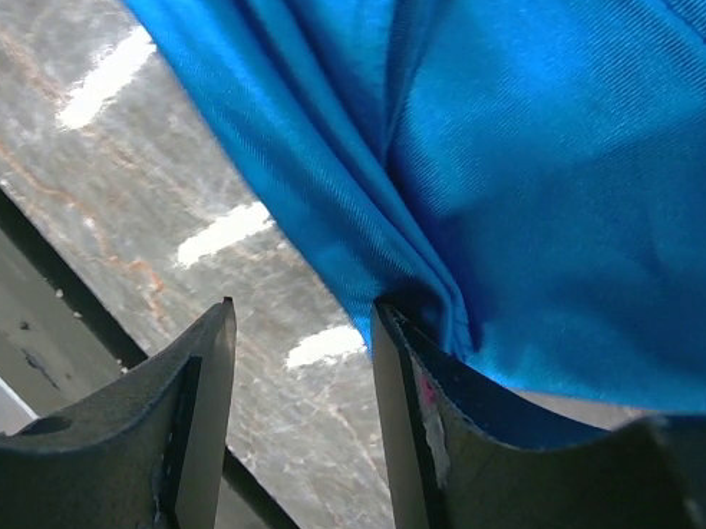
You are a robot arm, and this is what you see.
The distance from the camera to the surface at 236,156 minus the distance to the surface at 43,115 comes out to -2.2 cm.
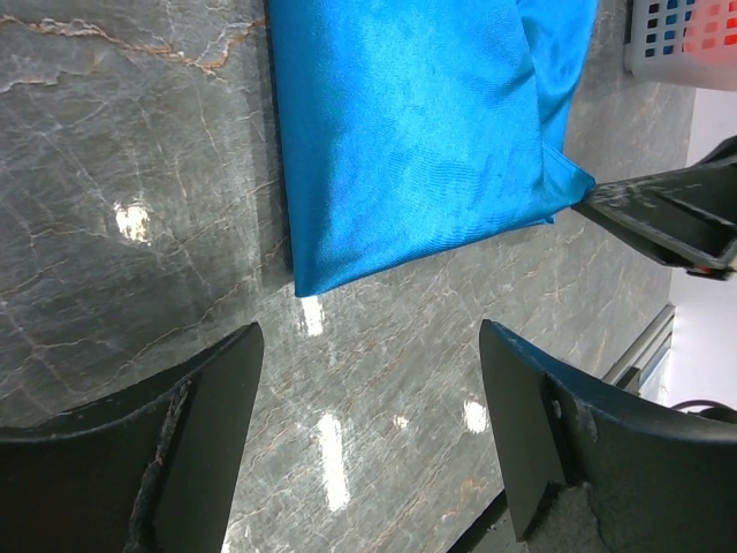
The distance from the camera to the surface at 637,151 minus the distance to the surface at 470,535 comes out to 12.5 cm.
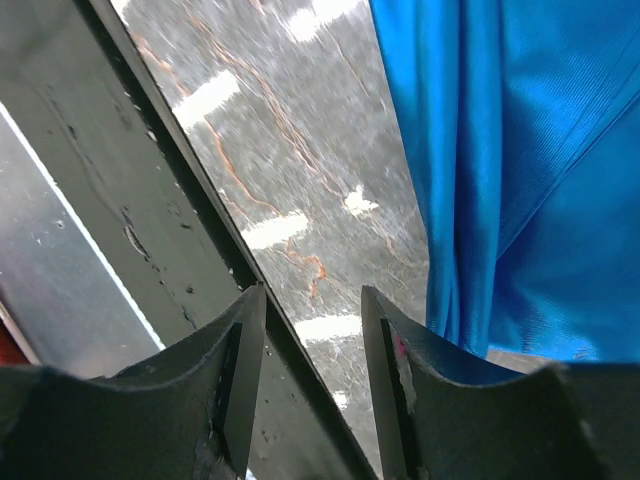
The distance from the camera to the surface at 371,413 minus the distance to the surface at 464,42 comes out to 11.4 cm.
